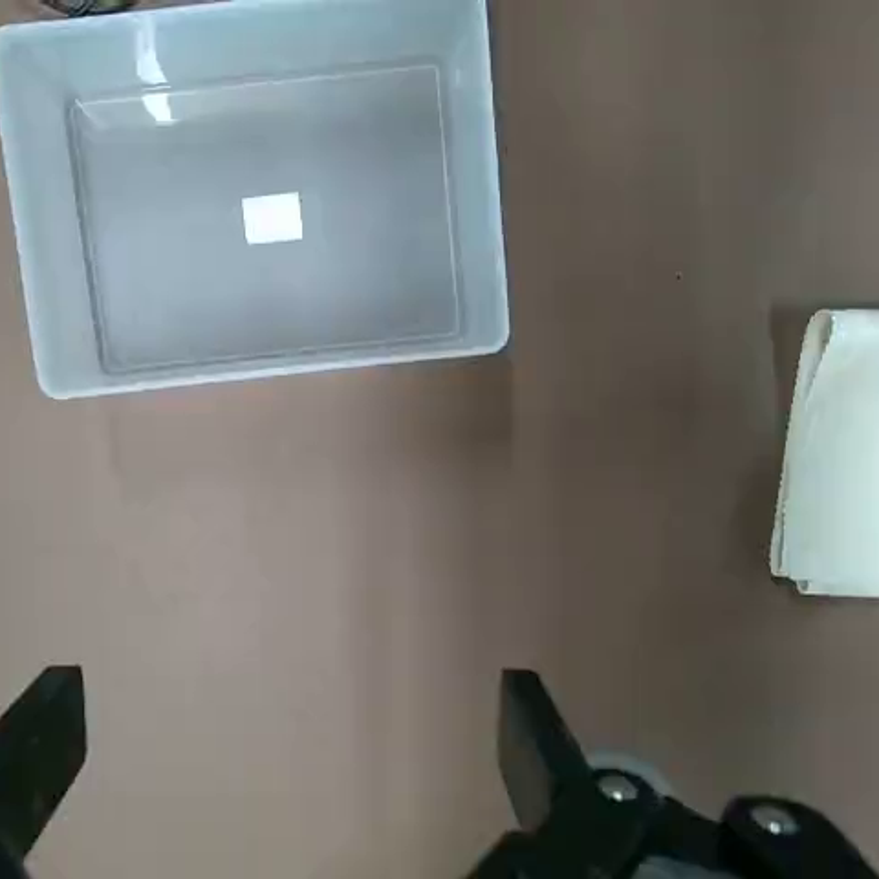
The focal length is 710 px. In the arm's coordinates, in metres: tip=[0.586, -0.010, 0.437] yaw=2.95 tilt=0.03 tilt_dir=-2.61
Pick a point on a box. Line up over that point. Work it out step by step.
Box: at (19, 220)
Spot straight below the gripper: (323, 452)
Offset right in the picture ≈ -0.200 m
Offset up in the picture ≈ 0.169 m
Picture right, in the arm's axes = (cos(yaw), sin(yaw)) = (cos(2.95), sin(2.95)) = (-0.982, 0.190)
Picture up, in the arm's axes = (-sin(yaw), cos(yaw)) = (-0.190, -0.982)
Move = offset right × picture right + offset up × picture up = -0.200 × (-0.982, 0.190) + 0.169 × (-0.190, -0.982) = (0.164, -0.204) m
Goal = tip + move = (0.586, -0.010) + (0.164, -0.204) = (0.750, -0.214) m
Distance to move = √(0.164² + (-0.204)²) = 0.262 m
Lined up to begin with (within 0.02 m)? 0.262 ≥ 0.02, so no
